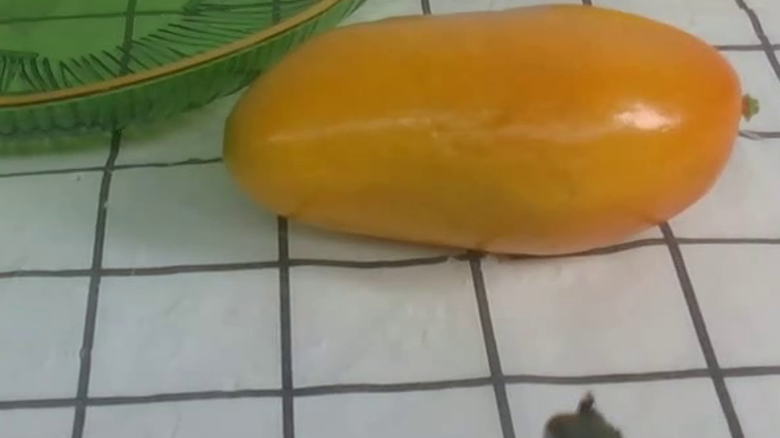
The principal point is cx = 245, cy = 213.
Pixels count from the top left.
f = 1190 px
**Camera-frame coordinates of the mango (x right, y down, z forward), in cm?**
(5.3, -1.9, 26.5)

